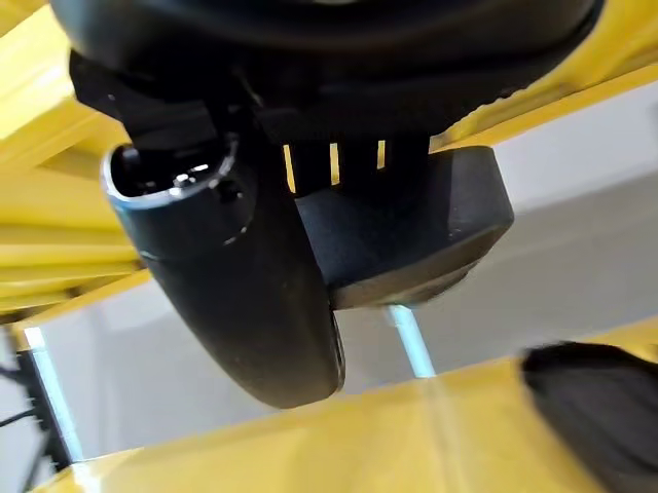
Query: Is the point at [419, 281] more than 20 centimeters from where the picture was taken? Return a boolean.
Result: False
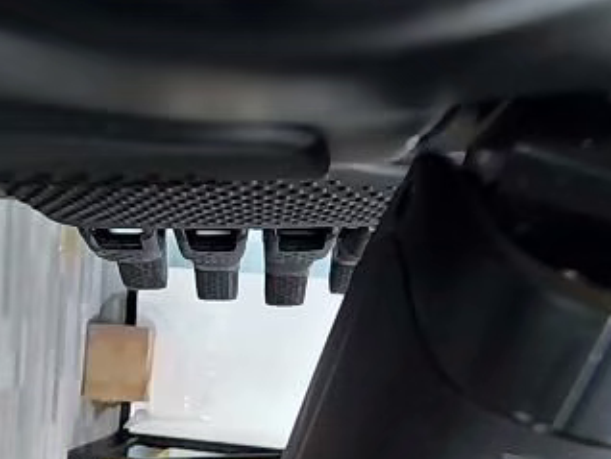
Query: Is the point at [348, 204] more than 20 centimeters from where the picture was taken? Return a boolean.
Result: False
